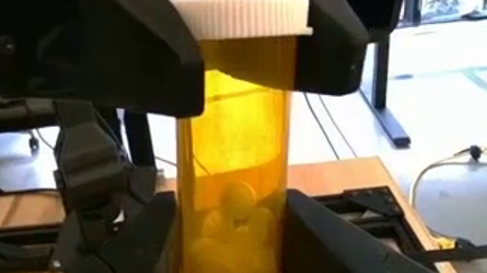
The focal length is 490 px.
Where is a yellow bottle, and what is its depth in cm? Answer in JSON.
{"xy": [248, 26], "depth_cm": 8.4}
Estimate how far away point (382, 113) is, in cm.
259.0
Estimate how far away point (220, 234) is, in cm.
9.5
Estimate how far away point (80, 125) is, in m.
0.555
